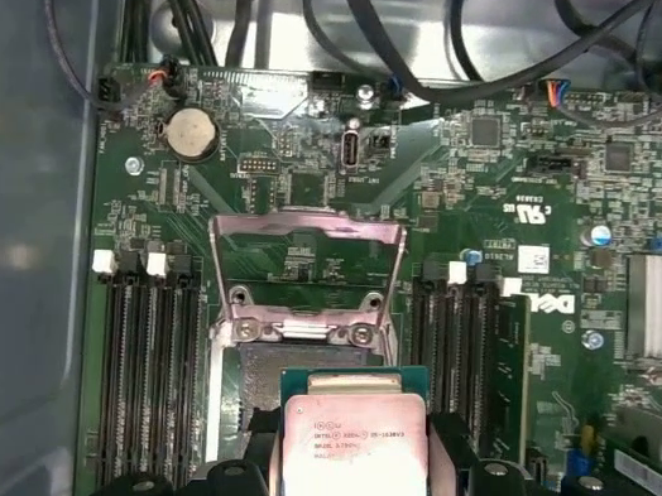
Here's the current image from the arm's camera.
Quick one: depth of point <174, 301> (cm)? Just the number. 20.5
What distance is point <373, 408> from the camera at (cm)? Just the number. 14.5
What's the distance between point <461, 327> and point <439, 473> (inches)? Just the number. 3.5
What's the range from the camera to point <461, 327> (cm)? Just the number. 20.8
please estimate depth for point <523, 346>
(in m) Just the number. 0.179
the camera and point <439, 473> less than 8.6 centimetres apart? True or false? false
